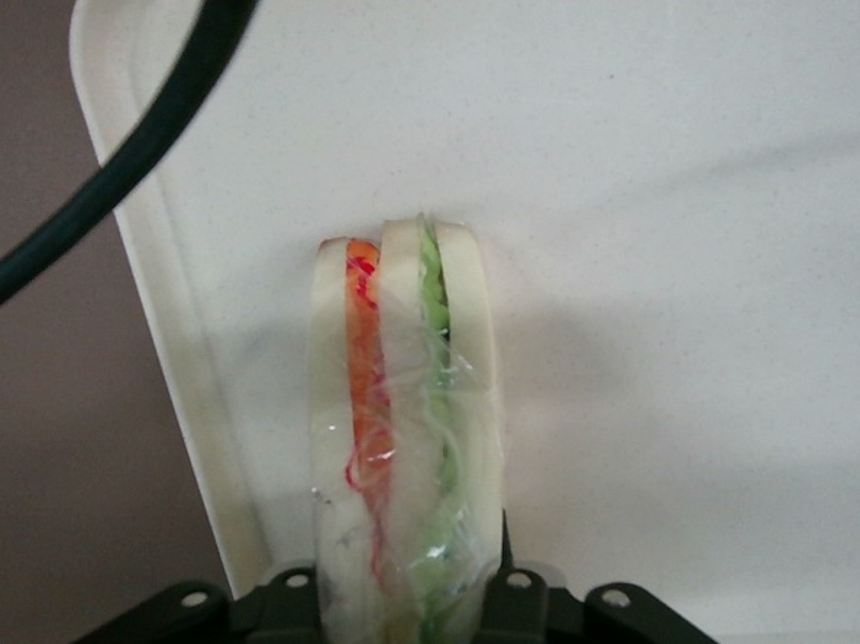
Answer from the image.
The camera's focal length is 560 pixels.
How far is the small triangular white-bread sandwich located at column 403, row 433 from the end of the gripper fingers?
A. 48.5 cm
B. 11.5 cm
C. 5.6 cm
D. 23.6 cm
C. 5.6 cm
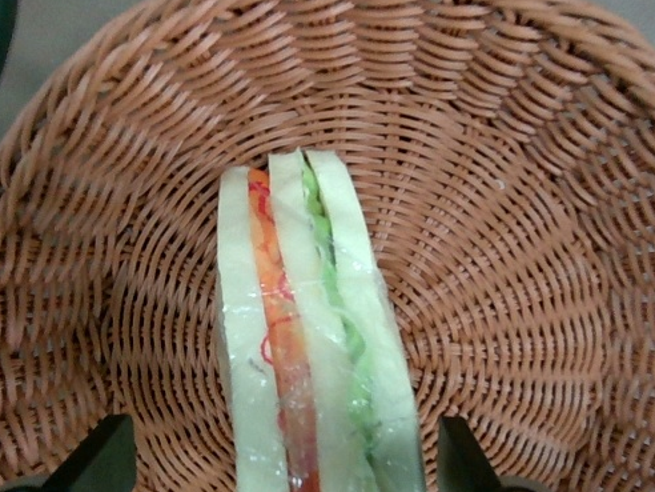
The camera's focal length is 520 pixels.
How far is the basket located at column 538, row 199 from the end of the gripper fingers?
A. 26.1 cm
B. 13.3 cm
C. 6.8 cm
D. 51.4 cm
B. 13.3 cm
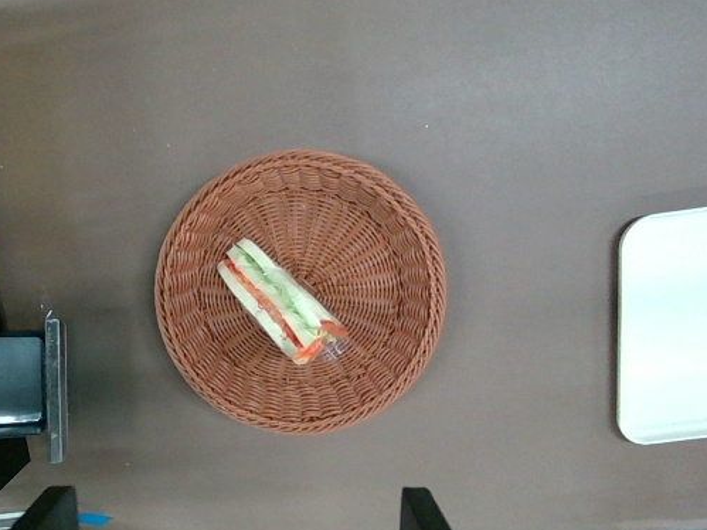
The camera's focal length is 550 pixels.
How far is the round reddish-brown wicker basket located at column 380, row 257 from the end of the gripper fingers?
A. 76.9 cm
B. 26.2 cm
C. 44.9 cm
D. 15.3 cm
C. 44.9 cm
